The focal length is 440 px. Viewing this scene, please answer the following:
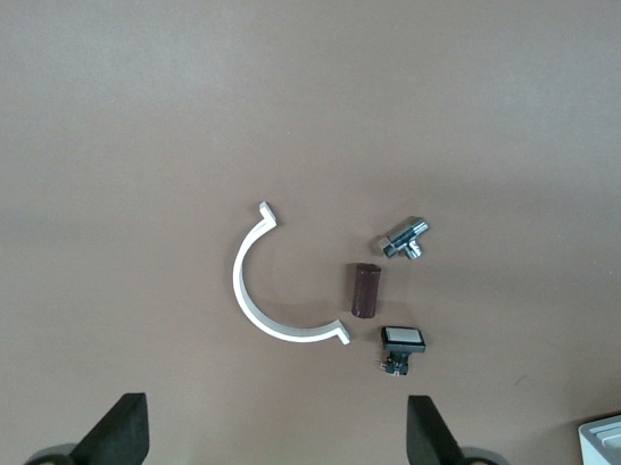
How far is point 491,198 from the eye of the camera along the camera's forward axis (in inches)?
20.32

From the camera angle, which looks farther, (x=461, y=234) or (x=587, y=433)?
(x=587, y=433)

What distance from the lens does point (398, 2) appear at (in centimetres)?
46.2

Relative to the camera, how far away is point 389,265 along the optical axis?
1.756 ft

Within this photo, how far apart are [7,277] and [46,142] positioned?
0.18 m

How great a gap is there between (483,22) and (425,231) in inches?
9.00

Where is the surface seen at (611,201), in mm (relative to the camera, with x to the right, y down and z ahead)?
(353, -36, 520)

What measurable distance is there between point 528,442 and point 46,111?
2.450 ft

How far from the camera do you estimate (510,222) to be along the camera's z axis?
1.719ft

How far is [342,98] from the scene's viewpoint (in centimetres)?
48.6

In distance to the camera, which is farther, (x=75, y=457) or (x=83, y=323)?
(x=83, y=323)

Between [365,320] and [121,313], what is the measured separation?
0.31 metres

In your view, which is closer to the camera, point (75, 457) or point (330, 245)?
point (75, 457)

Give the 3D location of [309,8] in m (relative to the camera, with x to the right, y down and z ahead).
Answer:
(-0.001, -0.230, 0.462)

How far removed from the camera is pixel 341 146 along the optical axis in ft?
1.64

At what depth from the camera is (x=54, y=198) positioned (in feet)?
1.67

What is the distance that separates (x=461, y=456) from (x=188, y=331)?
48.8 cm

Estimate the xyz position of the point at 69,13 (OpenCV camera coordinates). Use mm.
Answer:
(-249, -227, 460)

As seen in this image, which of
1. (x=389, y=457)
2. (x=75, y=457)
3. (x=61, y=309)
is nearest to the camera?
(x=75, y=457)

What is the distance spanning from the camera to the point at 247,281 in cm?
53.9

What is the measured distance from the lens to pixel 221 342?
56.0 cm

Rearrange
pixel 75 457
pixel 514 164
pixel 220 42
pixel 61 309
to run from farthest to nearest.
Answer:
pixel 61 309 → pixel 514 164 → pixel 220 42 → pixel 75 457

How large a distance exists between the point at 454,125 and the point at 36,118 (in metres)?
0.46
